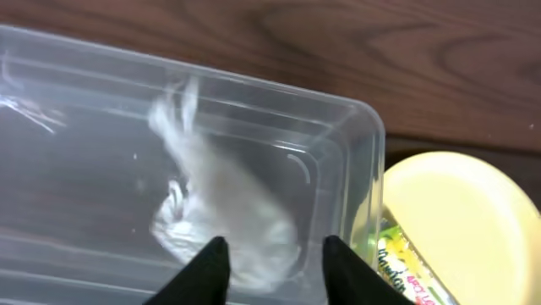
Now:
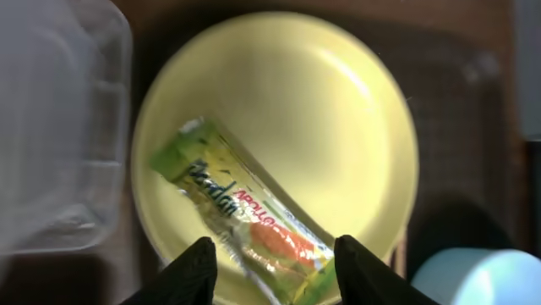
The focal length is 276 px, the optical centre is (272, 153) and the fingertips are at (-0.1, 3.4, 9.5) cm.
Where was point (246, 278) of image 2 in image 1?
out of view
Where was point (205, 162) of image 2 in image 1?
[387, 251]
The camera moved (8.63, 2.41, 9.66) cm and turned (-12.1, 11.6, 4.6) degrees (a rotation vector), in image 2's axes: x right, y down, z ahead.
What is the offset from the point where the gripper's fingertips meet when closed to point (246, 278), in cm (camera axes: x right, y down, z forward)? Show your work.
Same point in image 1: out of view, so can't triangulate
Estimated depth ≈ 17.0 cm
Right of the camera = (x - centre x) · depth / focal length = (246 - 272) · 17.0 / 276 = -1.6 cm
Down from the camera = (y - centre y) · depth / focal length = (278 - 153) · 17.0 / 276 = 7.7 cm
Offset = (right, down, depth) - fingertips = (-1.6, 7.7, 17.0) - (-0.1, 3.4, 9.5) = (-1.5, 4.3, 7.5) cm
Between the fingers? no
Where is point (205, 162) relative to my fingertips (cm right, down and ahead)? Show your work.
Same point in image 1: (387, 251)
Lens distortion: small
With the camera's turn undone = (387, 251) rotated by (12.1, -11.6, -4.6) degrees = (326, 179)
Shift in x = 326 - 205 = 121 px
Pixels from centre = 326 - 272 = 54 px
Depth = (focal length · move right - pixels from centre · move ahead) / shift = (276 · 8.63 - 54 · 9.66) / 121 = (2381.88 - 521.64) / 121 = 1860.24 / 121 = 15.4 cm
Right of the camera = (x - centre x) · depth / focal length = (205 - 272) · 15.4 / 276 = -3.7 cm
Down from the camera = (y - centre y) · depth / focal length = (162 - 153) · 15.4 / 276 = 0.5 cm
Offset = (right, down, depth) - fingertips = (-3.7, 0.5, 15.4) - (-0.1, 3.4, 9.5) = (-3.6, -2.9, 5.9) cm
Between the fingers? no
